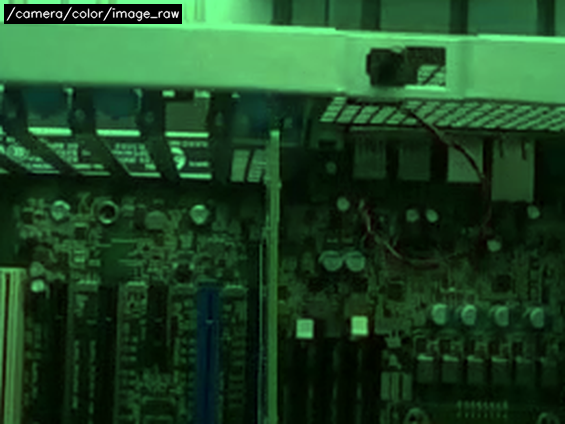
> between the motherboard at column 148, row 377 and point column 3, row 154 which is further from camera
the motherboard at column 148, row 377
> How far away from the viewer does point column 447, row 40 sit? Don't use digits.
nine inches
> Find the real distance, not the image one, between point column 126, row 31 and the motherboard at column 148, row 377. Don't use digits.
seven inches
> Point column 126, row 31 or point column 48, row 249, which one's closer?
point column 126, row 31
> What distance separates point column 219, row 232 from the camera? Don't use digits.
fourteen inches
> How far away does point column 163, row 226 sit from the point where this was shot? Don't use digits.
fourteen inches
